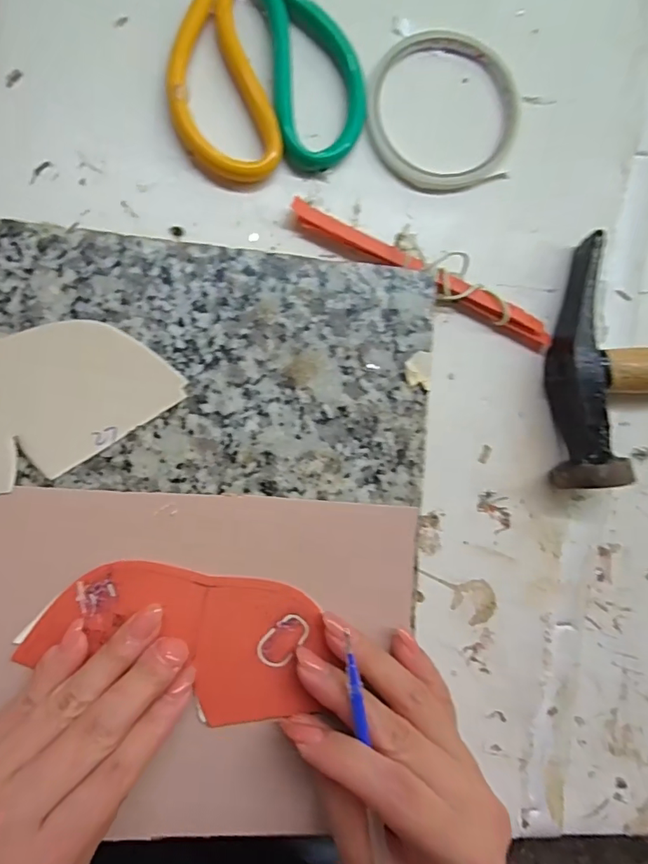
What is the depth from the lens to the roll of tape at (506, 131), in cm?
27.4
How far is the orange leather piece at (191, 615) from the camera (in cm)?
22.5
